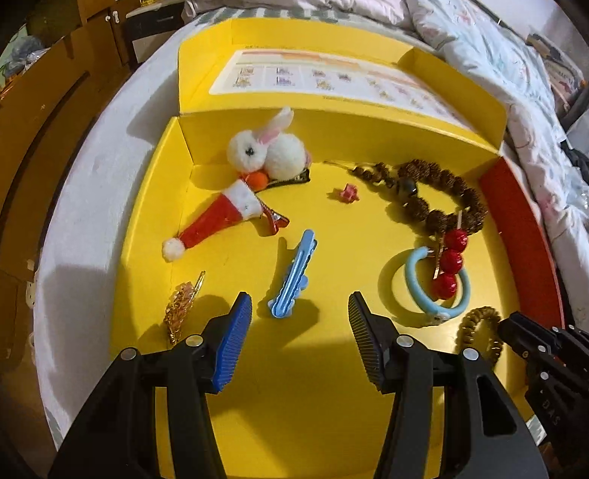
Which is at less depth: the surface at 304,254 or the surface at 469,115? the surface at 304,254
Which is at less depth: the surface at 377,182 or the surface at 187,316? the surface at 187,316
Which is at less depth: the surface at 173,109 or the surface at 280,136? the surface at 280,136
